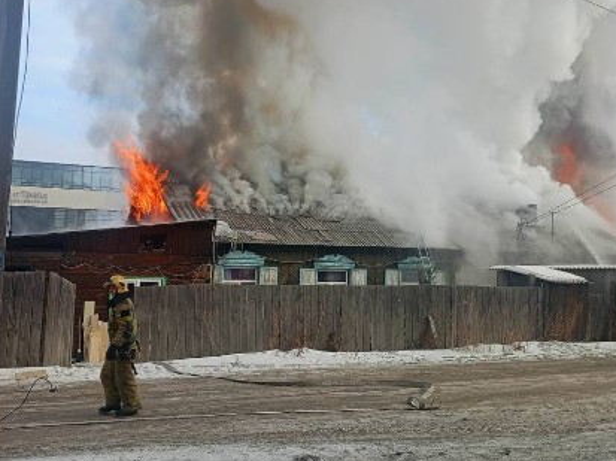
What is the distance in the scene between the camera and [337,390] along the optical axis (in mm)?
11526

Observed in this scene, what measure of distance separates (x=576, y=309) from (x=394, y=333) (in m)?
6.58

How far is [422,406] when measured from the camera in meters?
9.56

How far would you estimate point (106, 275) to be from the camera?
20932 millimetres

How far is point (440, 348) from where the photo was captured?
65.0ft

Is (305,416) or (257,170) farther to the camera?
(257,170)

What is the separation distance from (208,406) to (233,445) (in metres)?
2.66

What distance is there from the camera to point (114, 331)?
30.0 ft

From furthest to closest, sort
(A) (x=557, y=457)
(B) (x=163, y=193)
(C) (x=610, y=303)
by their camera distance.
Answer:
(B) (x=163, y=193), (C) (x=610, y=303), (A) (x=557, y=457)

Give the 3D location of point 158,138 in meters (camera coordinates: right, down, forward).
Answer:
(-6.07, -3.76, 29.66)

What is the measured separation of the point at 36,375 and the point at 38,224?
38.7m

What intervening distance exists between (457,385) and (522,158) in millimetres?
29457

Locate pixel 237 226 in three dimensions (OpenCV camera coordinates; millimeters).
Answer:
(-2365, -159, 24761)

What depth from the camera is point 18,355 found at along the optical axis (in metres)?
13.9

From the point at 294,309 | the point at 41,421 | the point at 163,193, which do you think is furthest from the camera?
the point at 163,193

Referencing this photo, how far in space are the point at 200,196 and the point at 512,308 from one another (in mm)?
12552

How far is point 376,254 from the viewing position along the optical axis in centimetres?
2668

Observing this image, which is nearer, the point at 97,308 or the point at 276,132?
the point at 97,308

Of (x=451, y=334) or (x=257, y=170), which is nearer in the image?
(x=451, y=334)

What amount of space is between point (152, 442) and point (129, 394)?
172cm

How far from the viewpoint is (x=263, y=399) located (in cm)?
1052

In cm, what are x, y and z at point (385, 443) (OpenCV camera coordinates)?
(76, 209, 735)

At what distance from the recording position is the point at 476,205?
3146 centimetres
